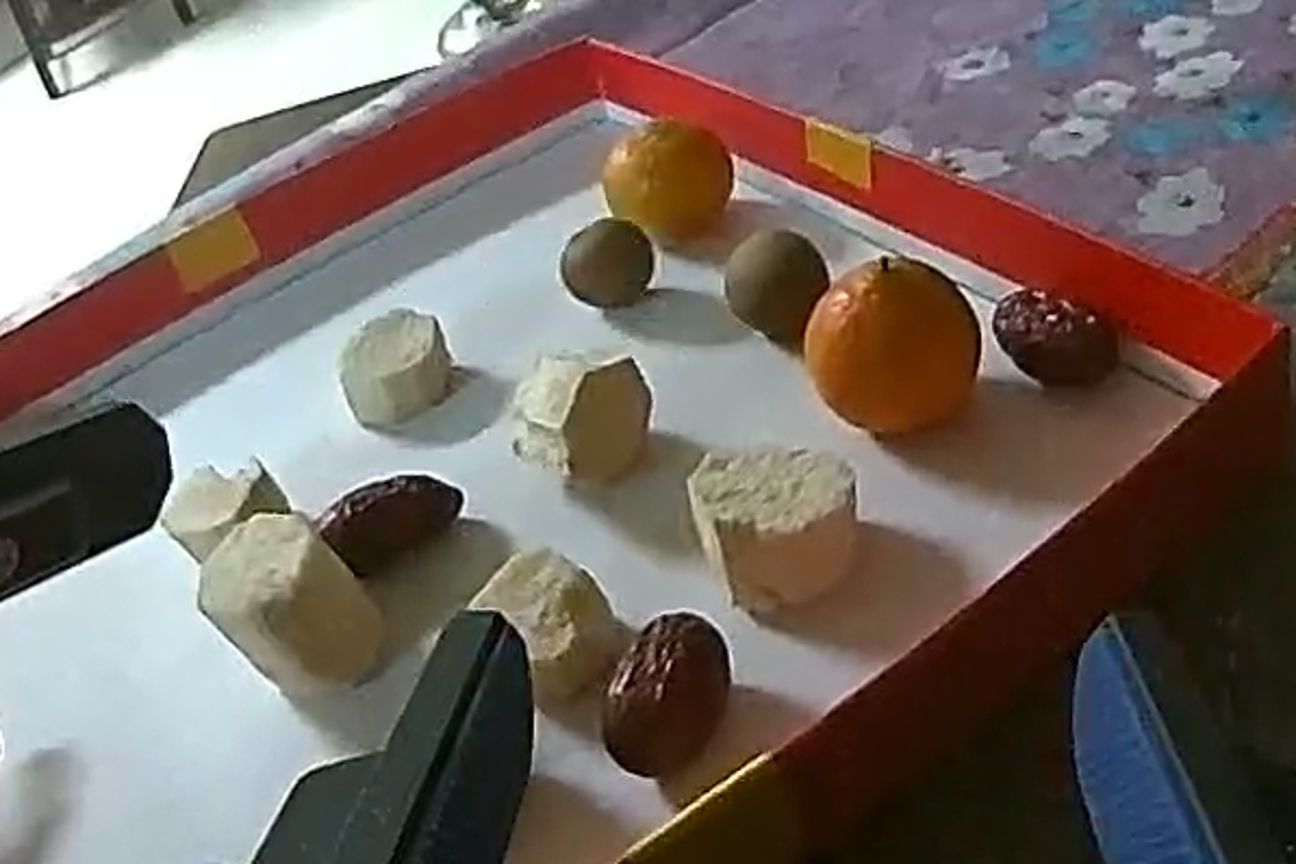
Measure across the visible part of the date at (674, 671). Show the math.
Physical span ≈ 2.8 cm
Edge pixels: (640, 775), (694, 612)
Span in pixels = sqrt((694 - 640)^2 + (775 - 612)^2) = 172 px
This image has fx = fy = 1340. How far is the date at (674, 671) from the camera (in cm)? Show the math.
Depth = focal length * physical span / span in pixels = 1340 * 2.8 / 172 = 21.8 cm
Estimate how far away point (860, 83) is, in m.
0.414
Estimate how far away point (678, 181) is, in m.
0.342
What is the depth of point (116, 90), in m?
2.739
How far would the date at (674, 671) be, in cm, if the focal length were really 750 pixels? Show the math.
Depth = focal length * physical span / span in pixels = 750 * 2.8 / 172 = 12.2 cm
